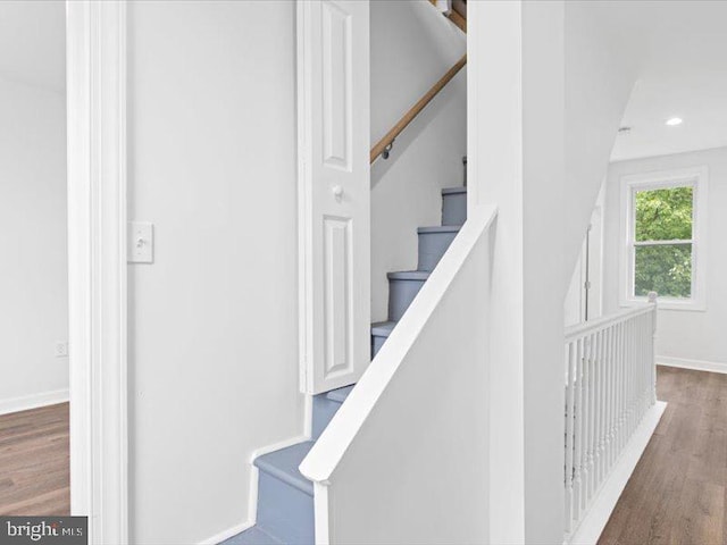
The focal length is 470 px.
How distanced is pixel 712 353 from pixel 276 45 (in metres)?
5.62

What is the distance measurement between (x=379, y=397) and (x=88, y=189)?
1065 millimetres

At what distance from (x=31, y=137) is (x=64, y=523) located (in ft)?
10.7

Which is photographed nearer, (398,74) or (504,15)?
(504,15)

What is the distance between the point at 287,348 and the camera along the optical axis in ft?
6.31

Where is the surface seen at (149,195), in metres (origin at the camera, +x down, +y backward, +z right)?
(-0.25, -1.52, -0.69)

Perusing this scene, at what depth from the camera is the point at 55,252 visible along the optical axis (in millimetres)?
3756

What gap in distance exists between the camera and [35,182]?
3.67m

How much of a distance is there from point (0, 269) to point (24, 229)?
345mm

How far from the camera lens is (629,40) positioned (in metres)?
2.62

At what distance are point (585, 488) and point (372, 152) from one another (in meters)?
1.81

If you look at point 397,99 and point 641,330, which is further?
point 641,330

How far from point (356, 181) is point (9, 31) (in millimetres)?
2498

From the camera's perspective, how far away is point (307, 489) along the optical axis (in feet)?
5.00

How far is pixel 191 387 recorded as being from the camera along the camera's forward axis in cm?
163

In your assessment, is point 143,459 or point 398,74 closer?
point 143,459

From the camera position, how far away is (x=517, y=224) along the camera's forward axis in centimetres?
132

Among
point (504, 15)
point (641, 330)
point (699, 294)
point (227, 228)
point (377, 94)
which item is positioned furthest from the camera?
point (699, 294)

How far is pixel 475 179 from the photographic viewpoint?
4.61 ft

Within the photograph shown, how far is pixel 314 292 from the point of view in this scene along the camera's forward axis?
1.86 m

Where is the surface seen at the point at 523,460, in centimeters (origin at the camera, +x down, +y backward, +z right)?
(53, -133, 45)

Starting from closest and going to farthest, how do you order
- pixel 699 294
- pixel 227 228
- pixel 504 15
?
pixel 504 15
pixel 227 228
pixel 699 294

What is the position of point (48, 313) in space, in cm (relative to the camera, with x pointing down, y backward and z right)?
(33, -373, -249)
